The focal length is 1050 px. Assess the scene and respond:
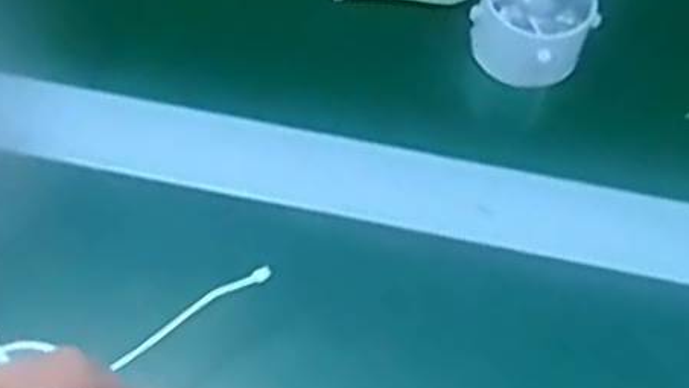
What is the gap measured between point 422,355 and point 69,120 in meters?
0.185

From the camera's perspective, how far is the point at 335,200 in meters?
0.439

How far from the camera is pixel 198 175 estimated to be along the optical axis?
0.441 meters

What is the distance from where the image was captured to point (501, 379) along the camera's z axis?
41.0 centimetres

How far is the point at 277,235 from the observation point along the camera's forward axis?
0.432 meters

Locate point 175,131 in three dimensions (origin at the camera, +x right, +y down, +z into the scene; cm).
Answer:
(-7.4, -2.7, 45.4)

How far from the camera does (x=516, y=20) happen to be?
46.2cm

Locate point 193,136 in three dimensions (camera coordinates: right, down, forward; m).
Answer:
(-0.066, -0.025, 0.453)

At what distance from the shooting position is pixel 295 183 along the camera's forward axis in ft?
1.450

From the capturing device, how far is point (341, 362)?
1.355ft

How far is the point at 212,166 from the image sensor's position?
0.445 metres

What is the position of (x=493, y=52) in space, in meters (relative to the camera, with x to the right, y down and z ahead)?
(0.066, -0.063, 0.475)

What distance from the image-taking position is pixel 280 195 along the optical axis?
437 millimetres
